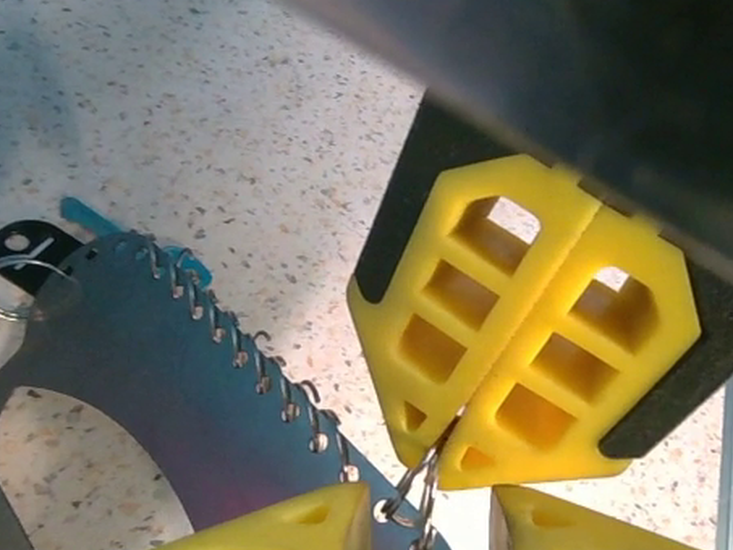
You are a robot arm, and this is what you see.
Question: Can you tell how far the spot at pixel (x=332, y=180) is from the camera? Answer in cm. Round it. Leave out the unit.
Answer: 25

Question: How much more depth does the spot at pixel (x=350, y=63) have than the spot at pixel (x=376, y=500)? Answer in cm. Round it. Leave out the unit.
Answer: 18

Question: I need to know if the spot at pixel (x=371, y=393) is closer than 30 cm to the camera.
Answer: Yes.

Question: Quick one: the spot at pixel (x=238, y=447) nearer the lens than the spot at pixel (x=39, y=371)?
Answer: Yes.

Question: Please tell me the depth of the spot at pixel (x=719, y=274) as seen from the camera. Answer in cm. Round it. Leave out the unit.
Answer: 7

